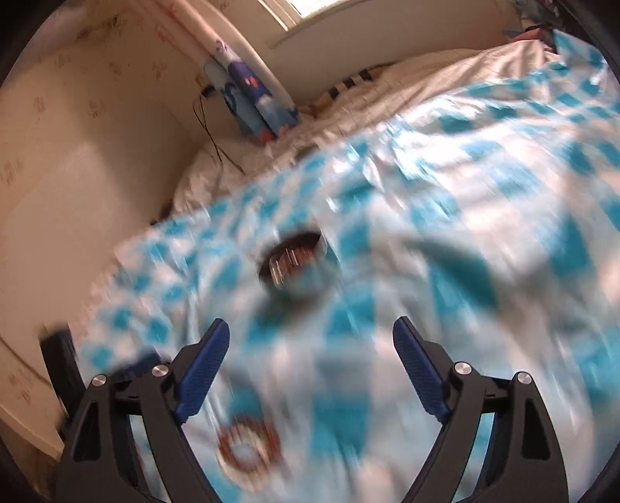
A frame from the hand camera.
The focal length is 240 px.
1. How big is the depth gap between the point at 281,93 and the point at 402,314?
57.7 cm
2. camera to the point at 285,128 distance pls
81.2 cm
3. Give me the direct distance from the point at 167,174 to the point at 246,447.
115.2 cm
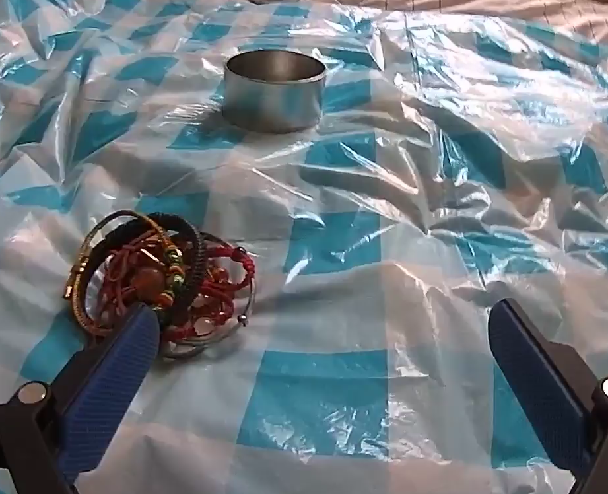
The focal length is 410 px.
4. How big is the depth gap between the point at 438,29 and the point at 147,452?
39.4 cm
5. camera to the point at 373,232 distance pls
25.3 cm
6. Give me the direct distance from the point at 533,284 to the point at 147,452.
21.3 cm
